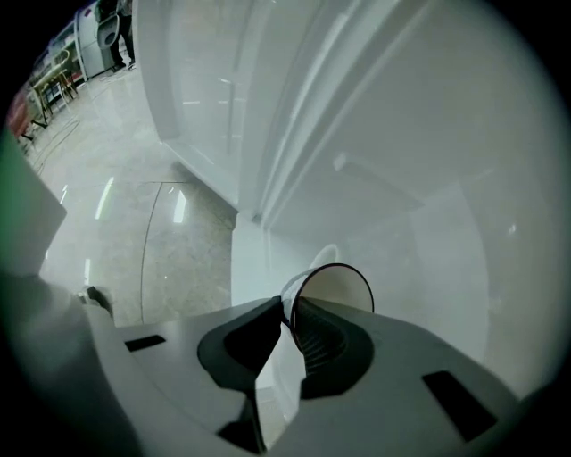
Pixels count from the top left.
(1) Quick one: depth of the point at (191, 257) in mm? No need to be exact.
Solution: It's 211 mm away.
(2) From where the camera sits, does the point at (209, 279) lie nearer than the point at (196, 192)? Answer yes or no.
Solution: Yes
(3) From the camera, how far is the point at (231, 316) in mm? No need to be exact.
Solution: 71 mm.
